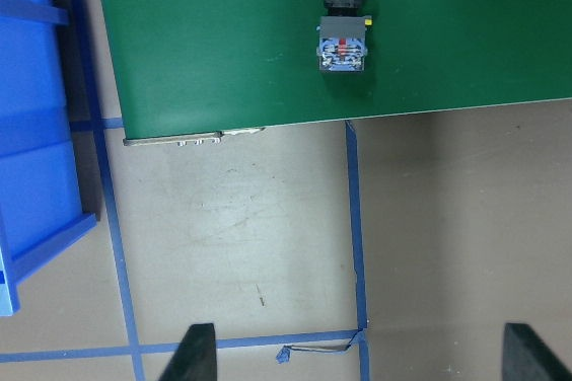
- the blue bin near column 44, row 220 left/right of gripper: Left.
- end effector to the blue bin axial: 0.230 meters.
